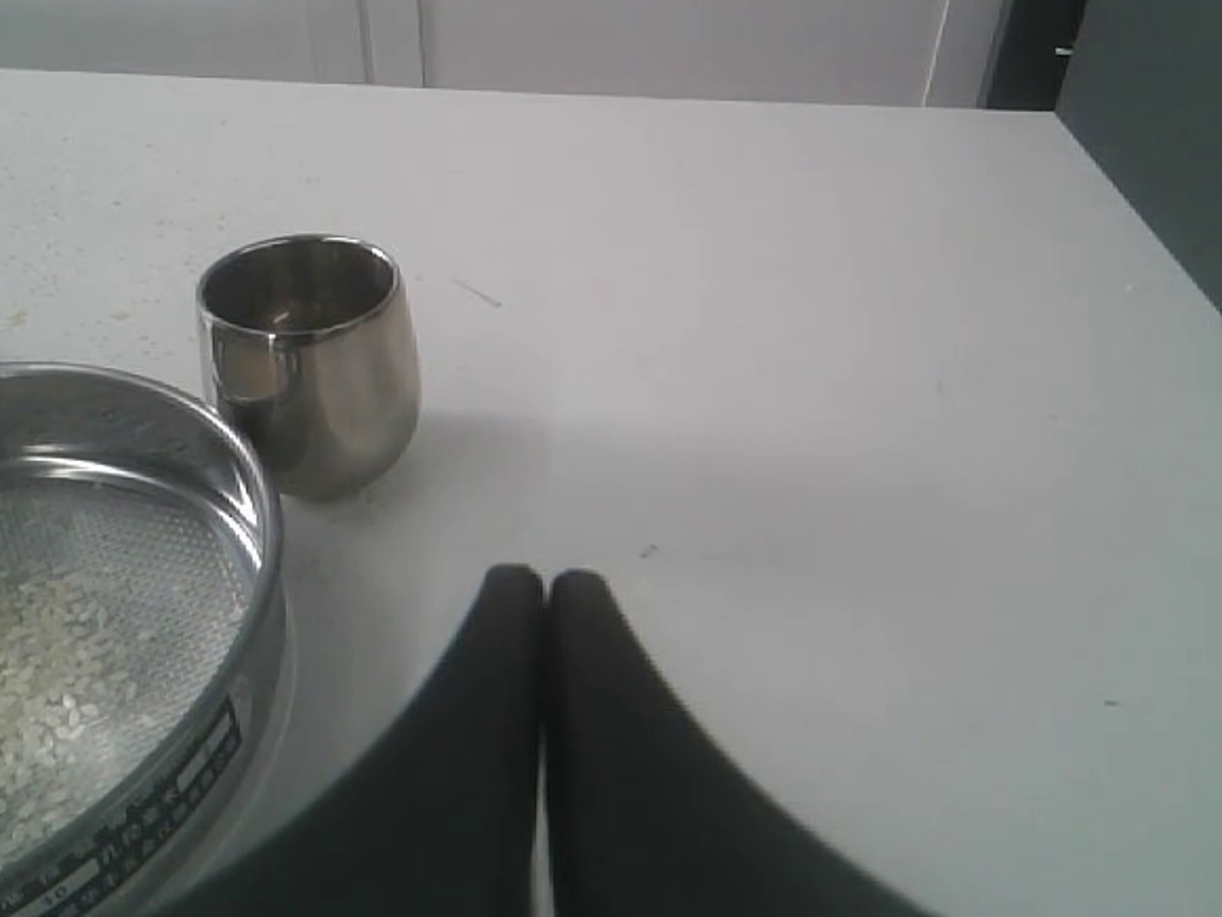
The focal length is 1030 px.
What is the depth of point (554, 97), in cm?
73.3
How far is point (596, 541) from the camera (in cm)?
37.9
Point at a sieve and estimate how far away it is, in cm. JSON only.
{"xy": [78, 528], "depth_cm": 38.4}
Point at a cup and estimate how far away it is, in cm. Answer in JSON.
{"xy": [308, 348], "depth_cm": 34.1}
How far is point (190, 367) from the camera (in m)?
0.472
